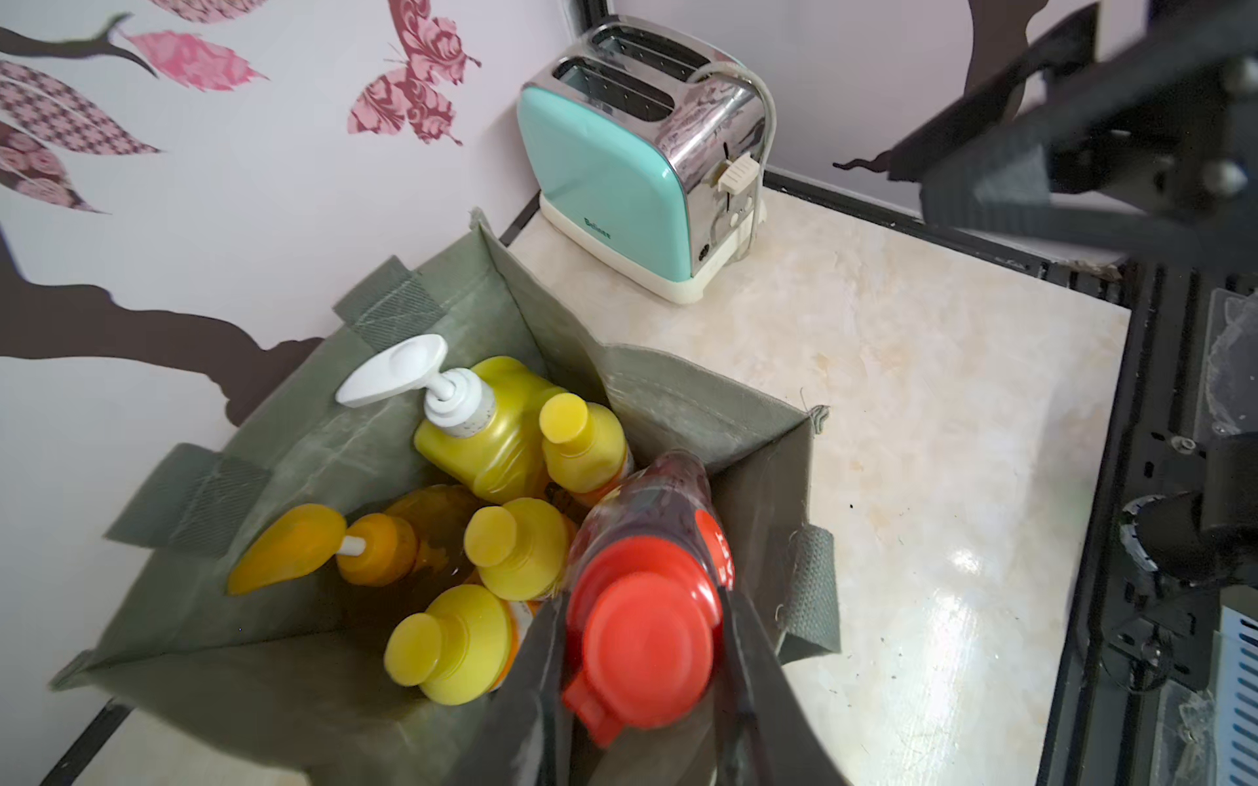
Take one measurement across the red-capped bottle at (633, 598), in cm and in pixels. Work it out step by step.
Actual size ≈ 2.8 cm
Opposite edges: (571, 596), (719, 601)
Size in the image = √((719 - 571)² + (601 - 596)²) = 148 px
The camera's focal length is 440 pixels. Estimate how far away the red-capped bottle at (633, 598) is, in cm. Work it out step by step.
Depth = focal length × actual size / size in the image = 440 × 2.8 / 148 = 8.3 cm
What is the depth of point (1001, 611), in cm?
38.2
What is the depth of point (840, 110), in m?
0.570
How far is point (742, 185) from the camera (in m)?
0.441
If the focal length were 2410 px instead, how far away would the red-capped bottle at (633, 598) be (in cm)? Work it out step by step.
Depth = focal length × actual size / size in the image = 2410 × 2.8 / 148 = 45.6 cm
